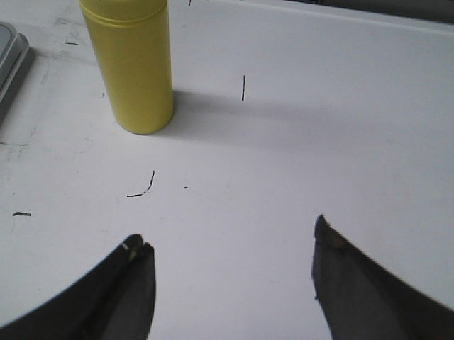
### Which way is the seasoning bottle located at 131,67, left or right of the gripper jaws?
left

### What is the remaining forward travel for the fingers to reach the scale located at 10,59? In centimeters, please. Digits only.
27

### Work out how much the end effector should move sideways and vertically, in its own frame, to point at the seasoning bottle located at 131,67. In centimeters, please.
8 left, then 4 up

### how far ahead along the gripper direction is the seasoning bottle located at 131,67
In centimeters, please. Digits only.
19

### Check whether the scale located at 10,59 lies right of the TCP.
Nope.

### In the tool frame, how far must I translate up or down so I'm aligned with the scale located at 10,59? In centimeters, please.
4 up

